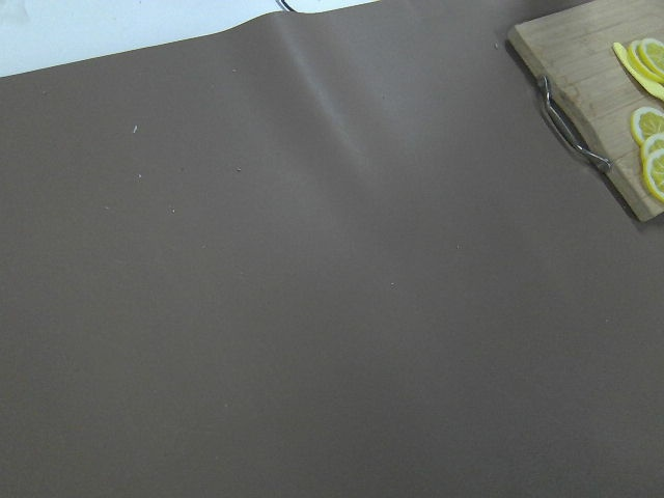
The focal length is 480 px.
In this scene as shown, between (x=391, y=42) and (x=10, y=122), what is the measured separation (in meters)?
0.343

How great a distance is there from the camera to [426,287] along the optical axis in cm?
39.4

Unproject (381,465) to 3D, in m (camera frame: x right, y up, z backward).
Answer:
(0.034, -0.150, -0.338)

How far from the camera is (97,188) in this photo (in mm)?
364

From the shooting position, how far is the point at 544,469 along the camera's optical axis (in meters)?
0.363

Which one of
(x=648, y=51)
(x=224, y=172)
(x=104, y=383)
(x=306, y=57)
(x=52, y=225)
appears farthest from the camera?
(x=648, y=51)

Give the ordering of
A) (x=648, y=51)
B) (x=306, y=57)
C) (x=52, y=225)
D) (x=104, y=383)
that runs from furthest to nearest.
(x=648, y=51), (x=306, y=57), (x=52, y=225), (x=104, y=383)

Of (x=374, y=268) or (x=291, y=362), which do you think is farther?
(x=374, y=268)

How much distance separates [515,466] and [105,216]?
1.170 feet

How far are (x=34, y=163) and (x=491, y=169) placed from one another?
1.254 ft

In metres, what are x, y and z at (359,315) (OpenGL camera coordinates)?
(0.021, -0.050, -0.373)

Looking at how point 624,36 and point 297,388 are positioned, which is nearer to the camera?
point 297,388

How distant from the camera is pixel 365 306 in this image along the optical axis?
1.237 ft

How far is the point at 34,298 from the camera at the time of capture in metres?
0.328

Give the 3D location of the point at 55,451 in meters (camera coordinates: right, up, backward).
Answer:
(-0.173, -0.125, -0.300)

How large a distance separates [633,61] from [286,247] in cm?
43.1

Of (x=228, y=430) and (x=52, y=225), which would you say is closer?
(x=228, y=430)

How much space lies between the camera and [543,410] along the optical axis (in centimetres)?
37.9

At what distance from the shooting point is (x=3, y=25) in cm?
42.5

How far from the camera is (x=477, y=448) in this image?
0.357 metres

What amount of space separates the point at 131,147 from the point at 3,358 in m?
0.175

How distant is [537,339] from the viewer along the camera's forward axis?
40.0 centimetres

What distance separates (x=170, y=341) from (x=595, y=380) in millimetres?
338
